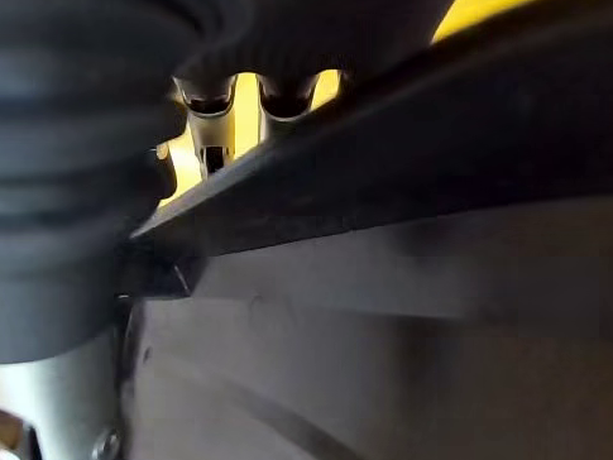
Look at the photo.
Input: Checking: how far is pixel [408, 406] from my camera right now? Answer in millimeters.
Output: I'd say 104 mm.
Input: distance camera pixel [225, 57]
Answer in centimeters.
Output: 8.1 cm, roughly.
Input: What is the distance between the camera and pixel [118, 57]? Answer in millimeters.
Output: I'd say 62 mm.
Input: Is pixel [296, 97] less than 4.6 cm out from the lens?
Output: No.
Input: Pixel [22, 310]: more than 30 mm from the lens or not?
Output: Yes.
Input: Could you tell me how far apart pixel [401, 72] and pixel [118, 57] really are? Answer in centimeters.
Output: Best guess: 5.3 cm.
